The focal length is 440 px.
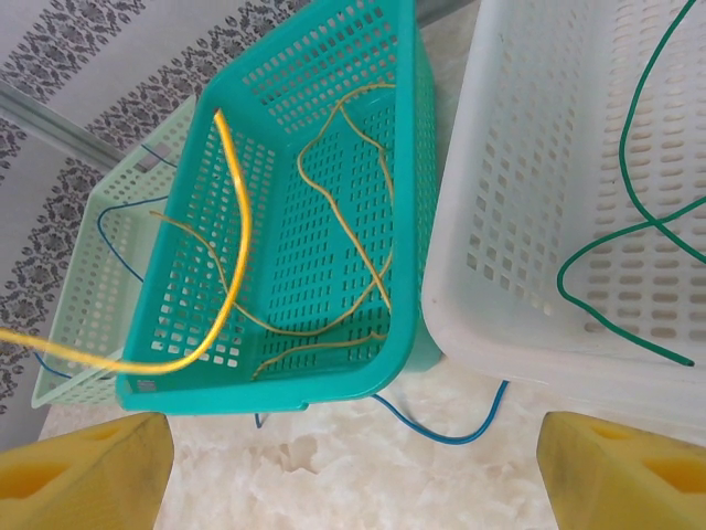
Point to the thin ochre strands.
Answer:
(348, 231)

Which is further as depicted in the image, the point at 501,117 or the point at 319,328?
the point at 319,328

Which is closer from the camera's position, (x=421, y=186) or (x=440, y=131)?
(x=421, y=186)

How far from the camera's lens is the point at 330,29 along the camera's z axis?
1.282 feet

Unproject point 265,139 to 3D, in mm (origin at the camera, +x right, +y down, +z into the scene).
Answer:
(-100, -147, 491)

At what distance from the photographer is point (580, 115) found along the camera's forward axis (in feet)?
0.937

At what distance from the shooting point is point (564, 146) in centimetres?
27.1

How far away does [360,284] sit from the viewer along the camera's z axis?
0.359 meters

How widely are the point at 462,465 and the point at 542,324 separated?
3.89 inches

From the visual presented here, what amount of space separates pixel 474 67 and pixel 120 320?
0.560 m

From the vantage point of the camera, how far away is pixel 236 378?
38.6cm

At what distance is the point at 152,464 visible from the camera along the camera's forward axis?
8.7 cm

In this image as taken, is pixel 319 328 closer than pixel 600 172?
No

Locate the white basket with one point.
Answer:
[530, 166]

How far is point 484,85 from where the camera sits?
22.5 centimetres

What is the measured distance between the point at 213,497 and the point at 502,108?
14.65 inches

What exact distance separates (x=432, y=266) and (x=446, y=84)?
0.870 ft

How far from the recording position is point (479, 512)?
0.243 meters

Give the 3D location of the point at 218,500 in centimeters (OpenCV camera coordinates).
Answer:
(-11.4, 19.6, 36.5)
